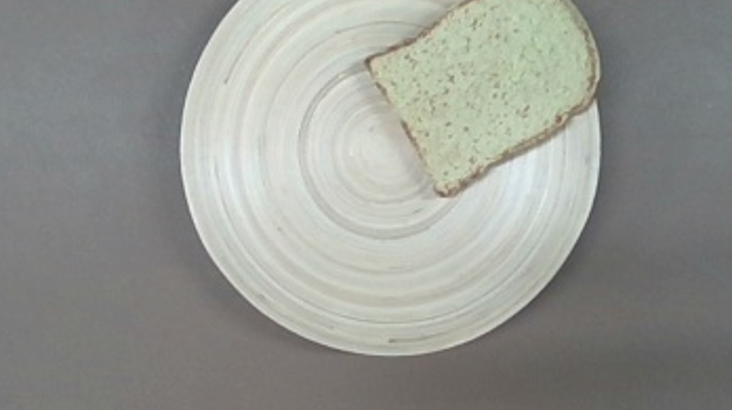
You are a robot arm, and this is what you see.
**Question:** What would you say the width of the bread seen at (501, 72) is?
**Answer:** 14.1 centimeters

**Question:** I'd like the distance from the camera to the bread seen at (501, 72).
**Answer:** 56.8 centimeters

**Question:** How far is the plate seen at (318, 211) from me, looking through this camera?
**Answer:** 62.6 centimeters

